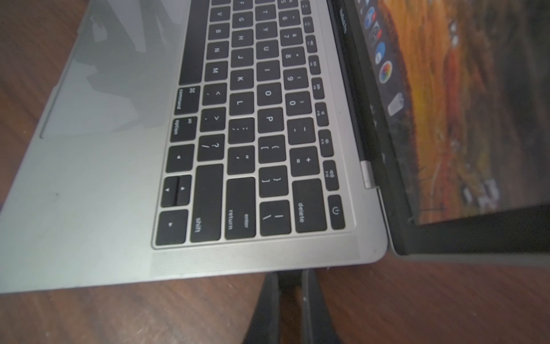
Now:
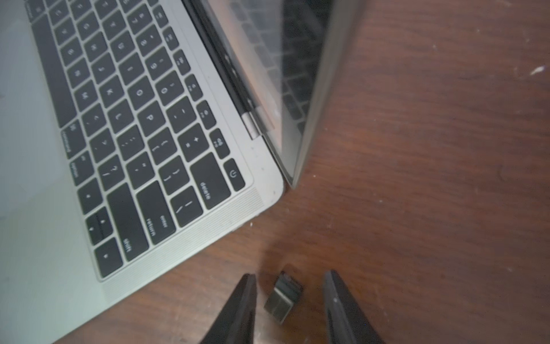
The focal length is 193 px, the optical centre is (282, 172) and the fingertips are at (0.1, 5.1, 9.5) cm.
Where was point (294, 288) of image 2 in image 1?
out of view
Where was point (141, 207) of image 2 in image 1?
[228, 195]
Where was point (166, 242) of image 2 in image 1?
[239, 242]
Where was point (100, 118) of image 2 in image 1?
[221, 95]
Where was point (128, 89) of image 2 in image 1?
[258, 85]
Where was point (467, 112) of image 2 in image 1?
out of view
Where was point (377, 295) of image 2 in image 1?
out of view
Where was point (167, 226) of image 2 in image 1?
[247, 227]
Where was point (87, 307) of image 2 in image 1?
[127, 269]
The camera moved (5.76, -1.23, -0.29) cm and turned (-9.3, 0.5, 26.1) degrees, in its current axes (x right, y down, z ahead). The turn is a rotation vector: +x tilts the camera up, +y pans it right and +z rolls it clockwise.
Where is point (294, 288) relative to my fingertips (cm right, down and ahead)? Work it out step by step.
Match in image 1: out of view, so can't triangulate
Depth by eye ≈ 9.9 cm
Right of the camera ≈ 0.6 cm
Down from the camera ≈ 5.6 cm
From the fingertips = (right, down, depth) − fingertips = (0.6, 5.6, 9.9) − (0.1, 5.1, 9.5) = (0.5, 0.5, 0.4) cm
Would closing now pinch that exact spot? yes
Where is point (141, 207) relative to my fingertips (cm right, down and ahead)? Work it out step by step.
Match in image 1: (228, 195)
Lens distortion: small
Without the rotation = (228, 195) rotated by (9.3, -0.5, -26.1) degrees = (236, 186)
Disparity in x = 236 − 141 = 95 px
Pixels from centre = 236 − 282 = -46 px
Depth = (focal length × move right − pixels from centre × move ahead) ÷ disparity = (193 × 5.76 − (-46) × (-0.29)) ÷ 95 = (1111.68 − 13.34) ÷ 95 = 1098.34 ÷ 95 = 11.6 cm
Right of the camera ≈ -8.5 cm
Down from the camera ≈ 1.9 cm
From the fingertips = (right, down, depth) − fingertips = (-8.5, 1.9, 11.6) − (0.1, 5.1, 9.5) = (-8.6, -3.2, 2.1) cm
Would closing now pinch that exact spot? no
